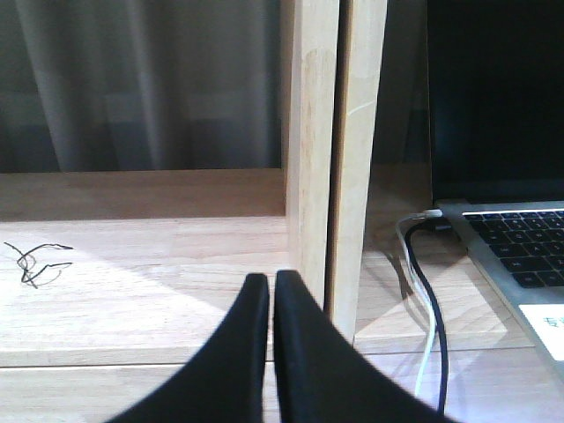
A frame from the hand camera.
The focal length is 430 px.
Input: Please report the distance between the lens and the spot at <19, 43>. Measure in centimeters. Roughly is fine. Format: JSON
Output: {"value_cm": 57}
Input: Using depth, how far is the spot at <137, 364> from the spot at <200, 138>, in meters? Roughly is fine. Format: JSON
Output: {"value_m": 0.38}
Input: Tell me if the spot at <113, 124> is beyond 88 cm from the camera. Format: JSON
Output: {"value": false}
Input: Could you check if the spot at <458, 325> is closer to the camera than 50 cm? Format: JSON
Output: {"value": true}
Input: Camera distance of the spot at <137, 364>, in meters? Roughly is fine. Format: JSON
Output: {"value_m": 0.31}
